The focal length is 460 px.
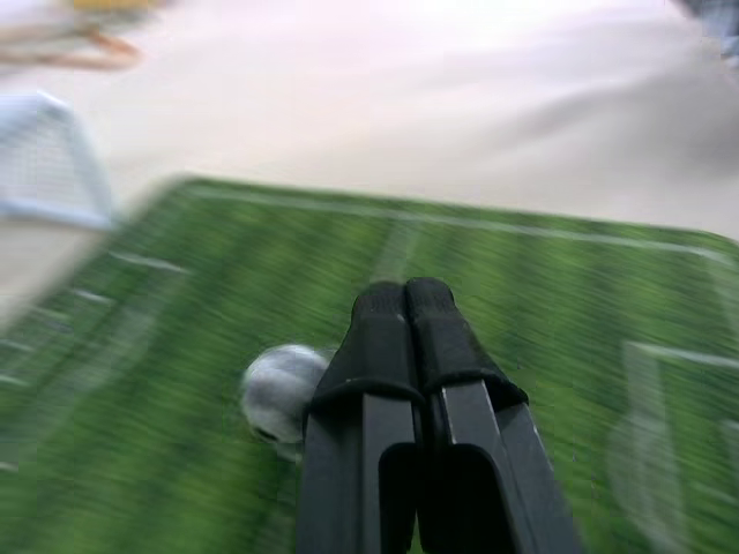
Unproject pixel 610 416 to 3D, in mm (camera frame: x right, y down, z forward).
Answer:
(62, 35, 115)

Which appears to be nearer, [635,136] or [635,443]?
[635,443]

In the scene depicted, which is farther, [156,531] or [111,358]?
[111,358]

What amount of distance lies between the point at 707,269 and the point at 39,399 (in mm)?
217

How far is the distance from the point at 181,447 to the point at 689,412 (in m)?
0.133

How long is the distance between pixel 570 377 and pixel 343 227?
0.104 meters

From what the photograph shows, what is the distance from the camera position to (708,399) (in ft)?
0.379

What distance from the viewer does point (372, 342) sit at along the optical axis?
7.2cm

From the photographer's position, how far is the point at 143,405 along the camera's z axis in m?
0.134

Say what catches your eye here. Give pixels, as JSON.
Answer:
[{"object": "soccer ball", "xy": [281, 391]}]

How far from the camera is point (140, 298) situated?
166 millimetres

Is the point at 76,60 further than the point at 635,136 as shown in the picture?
Yes

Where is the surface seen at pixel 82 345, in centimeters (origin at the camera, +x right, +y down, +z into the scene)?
(-9.8, 2.3, 15.3)

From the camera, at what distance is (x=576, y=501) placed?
0.102 meters

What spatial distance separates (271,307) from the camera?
0.513 feet

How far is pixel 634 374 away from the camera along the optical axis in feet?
0.406

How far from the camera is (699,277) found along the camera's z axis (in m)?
0.148

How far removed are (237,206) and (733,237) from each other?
197mm
